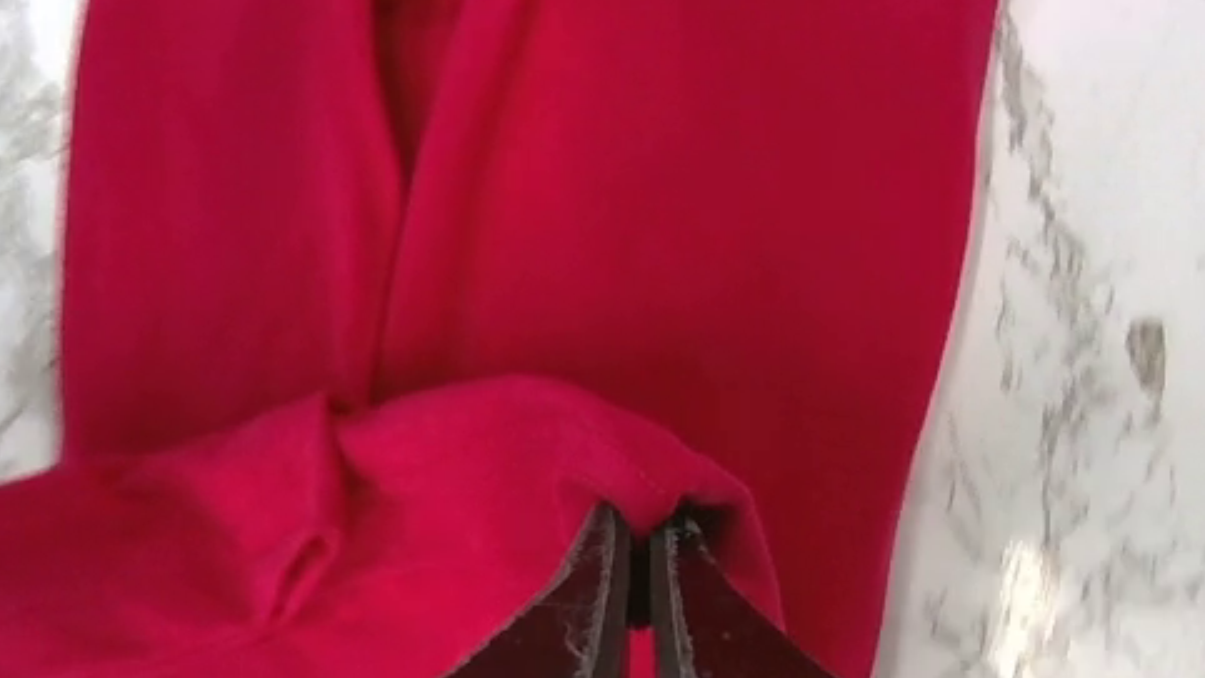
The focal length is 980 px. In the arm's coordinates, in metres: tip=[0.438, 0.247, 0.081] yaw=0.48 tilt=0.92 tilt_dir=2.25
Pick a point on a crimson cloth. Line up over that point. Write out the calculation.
Crimson cloth: at (523, 133)
Going straight down, the gripper lands at: (711, 498)
Offset right in the image ≈ -0.039 m
Offset up in the image ≈ 0.078 m
Image right, in the arm's axes = (cos(yaw), sin(yaw)) = (cos(0.48), sin(0.48)) = (0.887, 0.462)
Image up, in the arm's axes = (-sin(yaw), cos(yaw)) = (-0.462, 0.887)
Move = offset right · image right + offset up · image up = -0.039 · (0.887, 0.462) + 0.078 · (-0.462, 0.887) = (-0.071, 0.051) m
Target = tip + move = (0.438, 0.247) + (-0.071, 0.051) = (0.367, 0.298) m
Length of the move = √((-0.071)² + 0.051²) = 0.087 m
Lined up before the move (within 0.02 m)? 0.087 ≥ 0.02, so no
